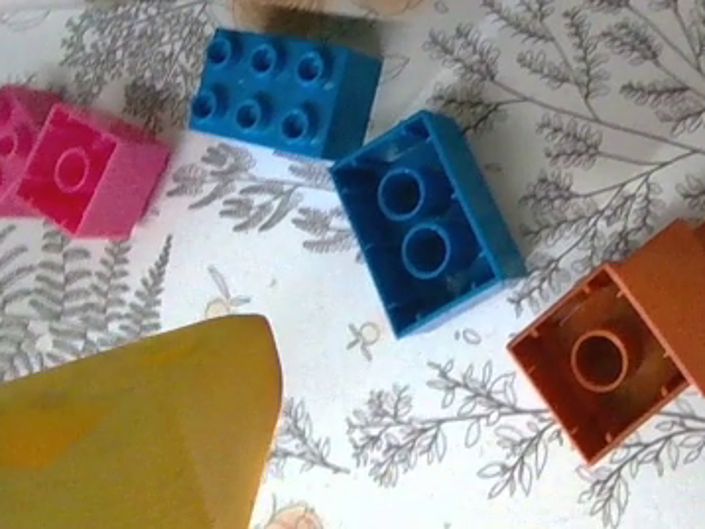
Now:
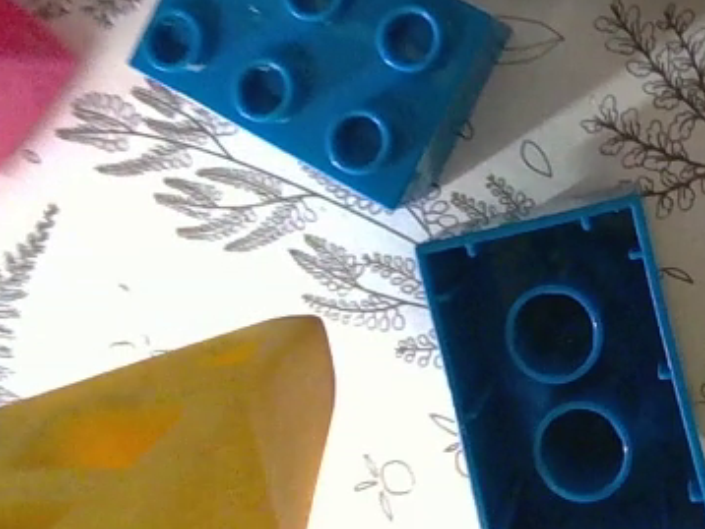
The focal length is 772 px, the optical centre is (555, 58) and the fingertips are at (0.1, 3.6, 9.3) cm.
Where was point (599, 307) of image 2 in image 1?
[420, 173]
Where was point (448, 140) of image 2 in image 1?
[352, 125]
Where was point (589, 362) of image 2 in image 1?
[420, 203]
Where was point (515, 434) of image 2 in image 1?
[396, 254]
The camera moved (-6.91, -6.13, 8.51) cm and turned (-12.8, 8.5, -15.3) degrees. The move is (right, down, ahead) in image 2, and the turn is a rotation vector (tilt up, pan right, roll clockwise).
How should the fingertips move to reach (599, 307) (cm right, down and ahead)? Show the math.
In image 1: (420, 173)
Lens distortion: small
With the camera's turn undone = (420, 173) rotated by (12.8, -8.5, 15.3) degrees = (296, -54)
Parallax in y = -54 - 307 = -361 px
Pixels from centre = -54 - 58 = -112 px
Depth = (focal length * move down - pixels from centre * move ahead) / parallax = (772 * (-6.13) - (-112) * 8.51) / (-361) = (-4732.36 - (-953.12)) / (-361) = -3779.24 / (-361) = 10.5 cm
Right of the camera = (x - centre x) * depth / focal length = (599 - 555) * 10.5 / 772 = 0.6 cm
Down from the camera = (y - centre y) * depth / focal length = (307 - 58) * 10.5 / 772 = 3.4 cm
From the fingertips = (right, down, depth) - fingertips = (0.6, 3.4, 10.5) - (0.1, 3.6, 9.3) = (0.5, -0.2, 1.2) cm
Between the fingers? maybe
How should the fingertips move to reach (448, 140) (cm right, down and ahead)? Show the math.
In image 1: (352, 125)
Lens distortion: small
With the camera's turn undone = (352, 125) rotated by (12.8, -8.5, 15.3) degrees = (233, -124)
Parallax in y = -124 - 140 = -264 px
Pixels from centre = -124 - 58 = -182 px
Depth = (focal length * move down - pixels from centre * move ahead) / parallax = (772 * (-6.13) - (-182) * 8.51) / (-264) = (-4732.36 - (-1548.82)) / (-264) = -3183.54 / (-264) = 12.1 cm
Right of the camera = (x - centre x) * depth / focal length = (448 - 555) * 12.1 / 772 = -1.7 cm
Down from the camera = (y - centre y) * depth / focal length = (140 - 58) * 12.1 / 772 = 1.3 cm
From the fingertips = (right, down, depth) - fingertips = (-1.7, 1.3, 12.1) - (0.1, 3.6, 9.3) = (-1.8, -2.3, 2.8) cm
Between the fingers? no
